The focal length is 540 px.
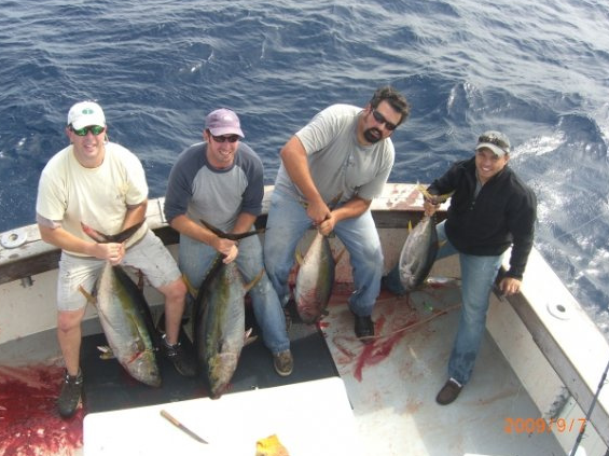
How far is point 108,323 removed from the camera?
10.2 ft

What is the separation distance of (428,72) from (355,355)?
6341mm

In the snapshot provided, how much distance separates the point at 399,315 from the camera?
415cm

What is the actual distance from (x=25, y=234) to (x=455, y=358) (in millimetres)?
2845

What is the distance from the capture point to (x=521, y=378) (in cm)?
362

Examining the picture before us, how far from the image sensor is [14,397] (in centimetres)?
325

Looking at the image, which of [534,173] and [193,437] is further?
[534,173]

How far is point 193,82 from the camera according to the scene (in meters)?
7.92

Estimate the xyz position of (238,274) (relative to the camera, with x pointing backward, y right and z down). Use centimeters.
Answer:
(-332, -40, 28)

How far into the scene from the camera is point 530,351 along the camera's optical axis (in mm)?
3492

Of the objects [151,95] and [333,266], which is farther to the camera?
[151,95]

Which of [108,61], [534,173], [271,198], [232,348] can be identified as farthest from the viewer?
[108,61]

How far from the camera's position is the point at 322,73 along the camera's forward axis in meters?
8.72

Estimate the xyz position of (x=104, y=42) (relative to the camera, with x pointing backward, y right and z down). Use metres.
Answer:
(-8.69, -3.22, -2.98)

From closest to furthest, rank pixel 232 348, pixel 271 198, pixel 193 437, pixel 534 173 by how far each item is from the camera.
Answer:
pixel 193 437
pixel 232 348
pixel 271 198
pixel 534 173

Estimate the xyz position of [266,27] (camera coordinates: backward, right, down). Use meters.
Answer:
(-9.57, -0.67, -3.54)

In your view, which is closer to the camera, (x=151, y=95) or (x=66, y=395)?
(x=66, y=395)

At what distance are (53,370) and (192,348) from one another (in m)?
0.88

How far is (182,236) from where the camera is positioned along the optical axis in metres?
3.49

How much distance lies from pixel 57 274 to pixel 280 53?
6598 mm

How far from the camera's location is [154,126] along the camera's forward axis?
6885 mm

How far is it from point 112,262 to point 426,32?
9.15 meters

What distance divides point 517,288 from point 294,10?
28.5 ft
